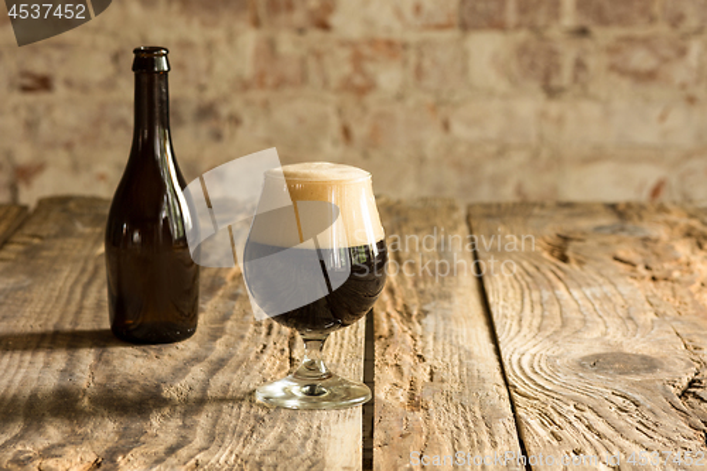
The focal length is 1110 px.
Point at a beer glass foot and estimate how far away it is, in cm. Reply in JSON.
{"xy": [313, 393], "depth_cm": 74.3}
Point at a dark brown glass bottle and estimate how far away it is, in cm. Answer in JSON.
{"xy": [152, 222], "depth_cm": 83.5}
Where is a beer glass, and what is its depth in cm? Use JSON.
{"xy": [314, 270], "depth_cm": 73.8}
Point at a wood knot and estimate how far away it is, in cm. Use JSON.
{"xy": [621, 364], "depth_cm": 80.4}
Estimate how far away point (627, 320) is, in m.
0.893
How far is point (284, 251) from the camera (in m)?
0.741
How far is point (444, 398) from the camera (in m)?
0.744
